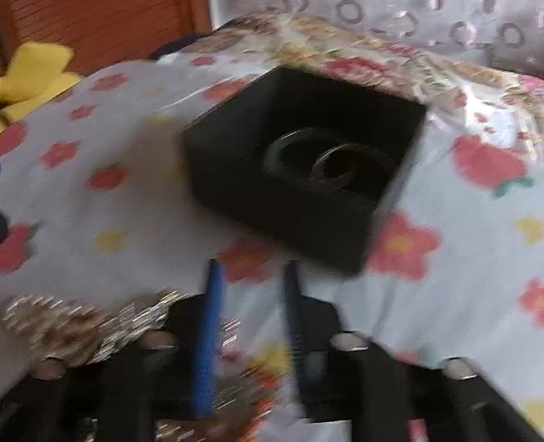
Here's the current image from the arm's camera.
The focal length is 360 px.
Quick one: depth of the surface at column 116, row 33?

Approximately 36.1 inches

Quick one: depth of the surface at column 361, row 41?

Approximately 46.2 inches

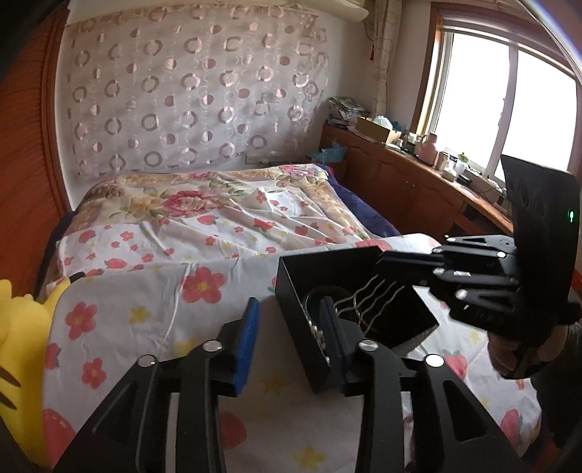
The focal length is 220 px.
Quick one: depth of the surface at column 282, row 295?

Approximately 8.9 inches

Quick one: depth of the surface at column 439, row 219?

Approximately 45.8 inches

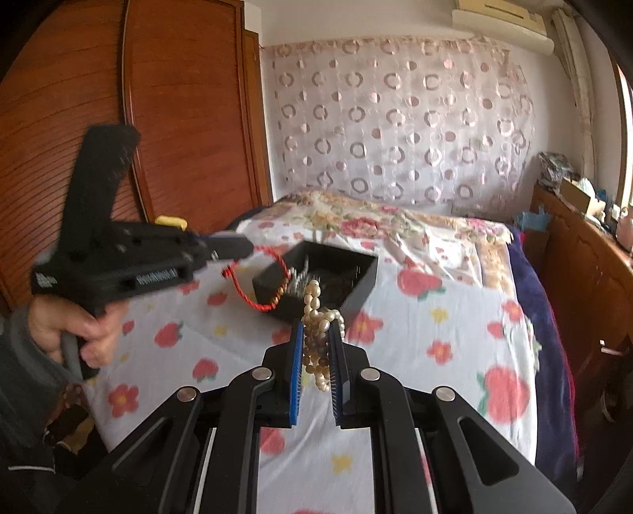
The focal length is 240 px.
Quick one: depth of the surface at column 184, row 327?

Approximately 12.4 inches

Quick one: depth of the surface at column 234, row 184?

Approximately 48.3 inches

